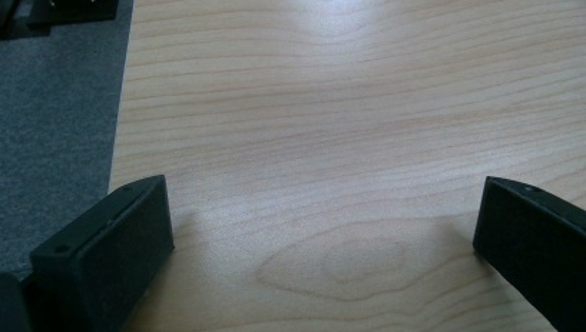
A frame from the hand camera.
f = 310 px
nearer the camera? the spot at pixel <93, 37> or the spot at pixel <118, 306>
the spot at pixel <118, 306>

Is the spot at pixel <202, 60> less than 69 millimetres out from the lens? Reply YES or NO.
NO

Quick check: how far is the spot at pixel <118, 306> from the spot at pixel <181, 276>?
29 millimetres

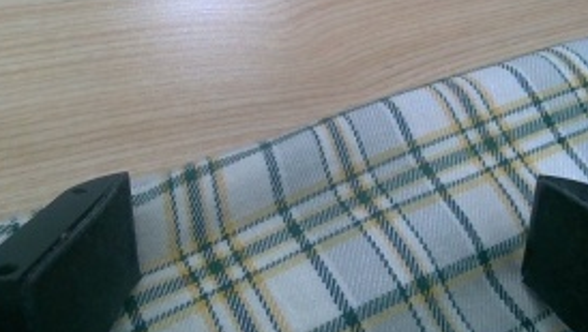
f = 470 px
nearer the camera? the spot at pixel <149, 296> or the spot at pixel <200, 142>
the spot at pixel <149, 296>

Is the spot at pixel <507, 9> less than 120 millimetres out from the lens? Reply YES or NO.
NO

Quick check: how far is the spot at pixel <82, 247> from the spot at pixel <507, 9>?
155 millimetres

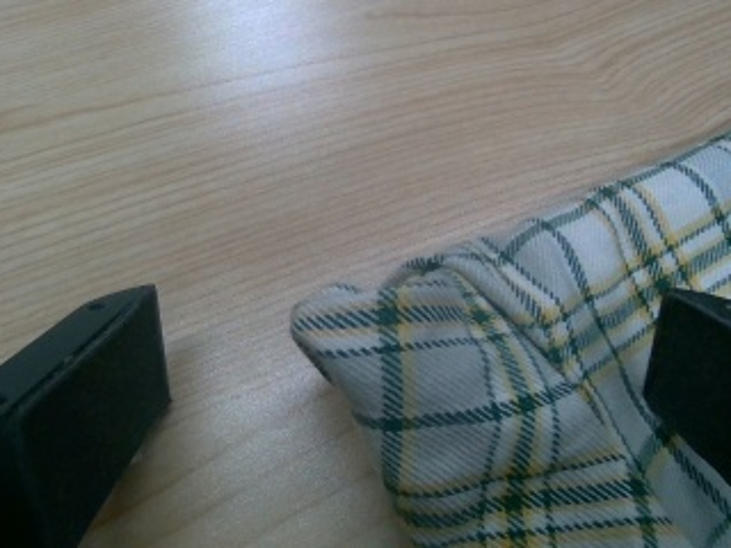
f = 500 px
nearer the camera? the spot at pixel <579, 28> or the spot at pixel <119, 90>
the spot at pixel <119, 90>

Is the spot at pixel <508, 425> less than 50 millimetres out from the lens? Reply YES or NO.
NO

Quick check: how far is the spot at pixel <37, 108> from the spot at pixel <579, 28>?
157 millimetres

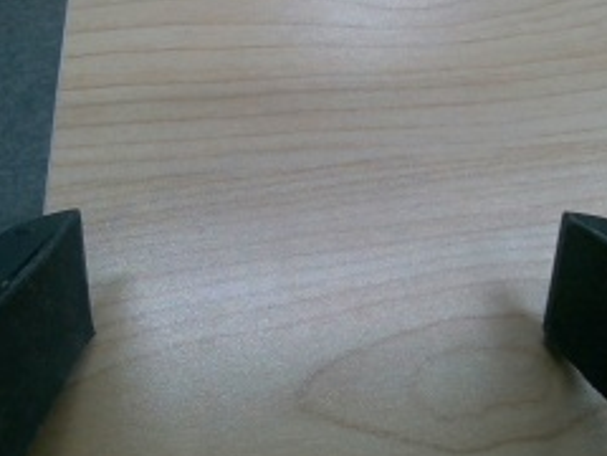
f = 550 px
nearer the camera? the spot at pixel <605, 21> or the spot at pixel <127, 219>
the spot at pixel <127, 219>

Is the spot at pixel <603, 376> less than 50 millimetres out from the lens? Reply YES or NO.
NO

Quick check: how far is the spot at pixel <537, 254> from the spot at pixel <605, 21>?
71 millimetres

